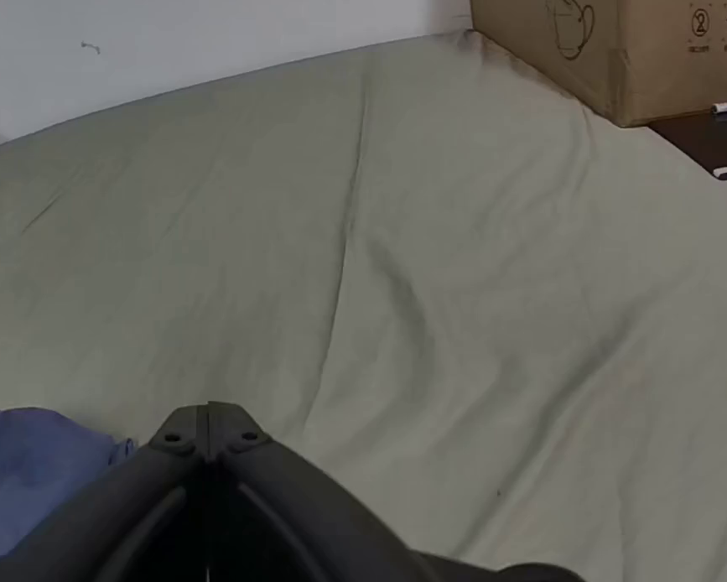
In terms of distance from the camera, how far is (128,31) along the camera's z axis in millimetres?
891

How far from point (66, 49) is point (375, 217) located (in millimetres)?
938

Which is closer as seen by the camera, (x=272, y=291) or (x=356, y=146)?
(x=272, y=291)

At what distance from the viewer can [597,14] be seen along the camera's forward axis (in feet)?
1.86

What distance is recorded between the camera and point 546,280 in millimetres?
419

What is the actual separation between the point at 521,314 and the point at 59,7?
113.7 cm

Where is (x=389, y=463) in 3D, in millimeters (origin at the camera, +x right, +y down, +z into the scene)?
(22, 113, 311)

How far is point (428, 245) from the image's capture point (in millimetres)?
469

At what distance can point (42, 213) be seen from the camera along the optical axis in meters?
0.62

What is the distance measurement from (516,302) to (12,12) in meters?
1.22

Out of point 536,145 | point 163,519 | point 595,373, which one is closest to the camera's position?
point 163,519

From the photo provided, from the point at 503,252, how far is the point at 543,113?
326 millimetres

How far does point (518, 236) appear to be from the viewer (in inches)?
18.30

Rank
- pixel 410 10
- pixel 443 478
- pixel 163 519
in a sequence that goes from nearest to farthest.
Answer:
pixel 163 519 < pixel 443 478 < pixel 410 10

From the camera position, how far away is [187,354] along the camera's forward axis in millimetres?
389

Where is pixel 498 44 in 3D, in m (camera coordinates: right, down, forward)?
(0.326, -0.507, 0.940)

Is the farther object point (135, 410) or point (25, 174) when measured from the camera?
point (25, 174)

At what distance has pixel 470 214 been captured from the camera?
497mm

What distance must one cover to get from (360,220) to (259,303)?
14.9cm

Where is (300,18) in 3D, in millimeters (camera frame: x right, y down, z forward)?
(-113, -618, 968)

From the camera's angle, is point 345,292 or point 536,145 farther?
point 536,145

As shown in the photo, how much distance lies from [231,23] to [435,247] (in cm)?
81.8

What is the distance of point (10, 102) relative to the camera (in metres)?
0.92
